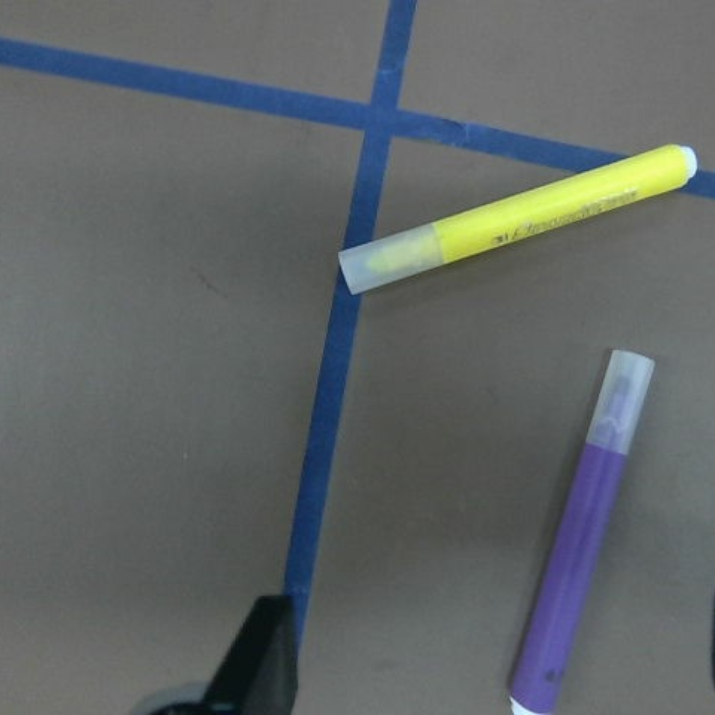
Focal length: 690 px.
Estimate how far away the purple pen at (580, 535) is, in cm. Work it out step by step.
True size ~ 1.5 cm
Opposite edges: (558, 529), (600, 541)
Apparent size = sqrt((600 - 558)**2 + (541 - 529)**2) = 44 px
Depth = focal length * true size / apparent size = 690 * 1.5 / 44 = 23.5 cm
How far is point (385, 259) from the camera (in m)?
0.242
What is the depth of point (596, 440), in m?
0.244
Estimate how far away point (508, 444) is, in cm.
25.2
